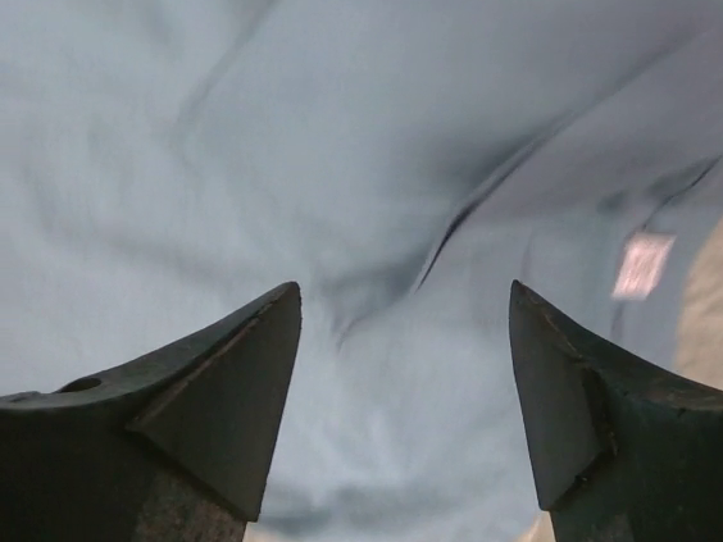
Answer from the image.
How far does the arm still need to advance before the fingertips are even with the cloth located at column 400, row 122 (inches)? Answer: 3.3 inches
